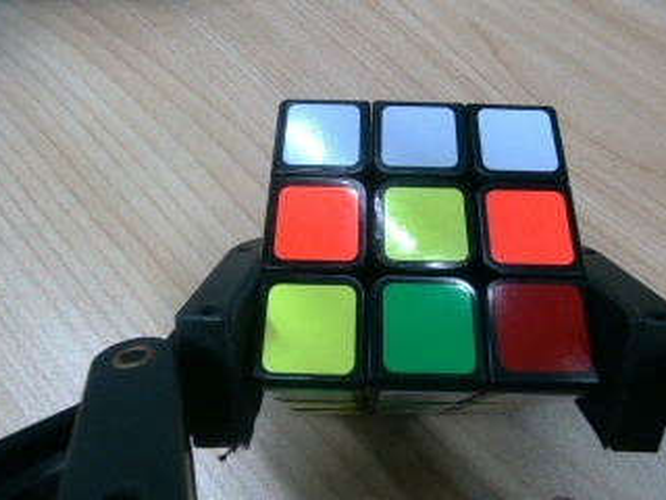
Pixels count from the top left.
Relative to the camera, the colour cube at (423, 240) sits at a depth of 8 cm.
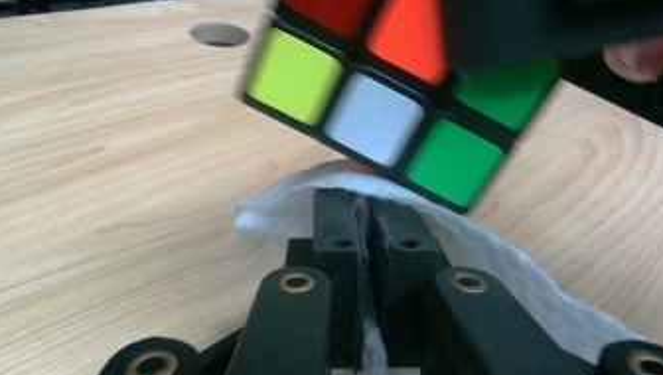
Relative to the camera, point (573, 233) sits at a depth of 24 cm.
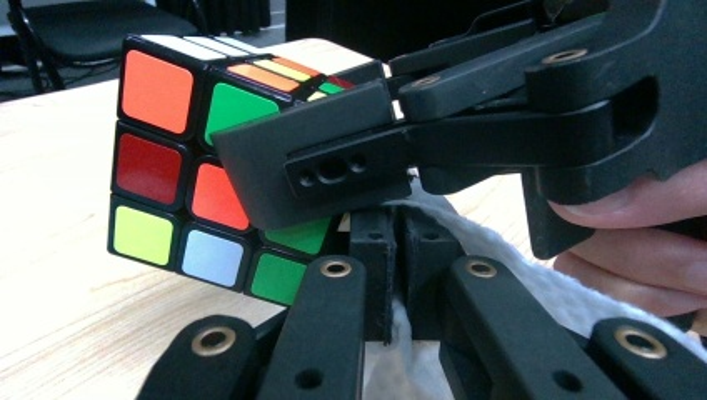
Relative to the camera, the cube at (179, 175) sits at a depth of 12 cm.
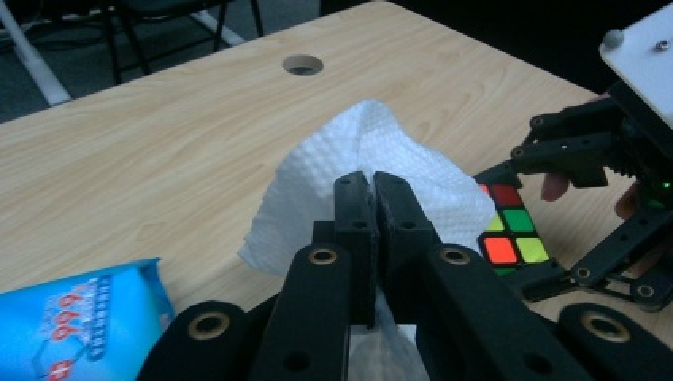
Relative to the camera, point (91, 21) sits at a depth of 161 cm.
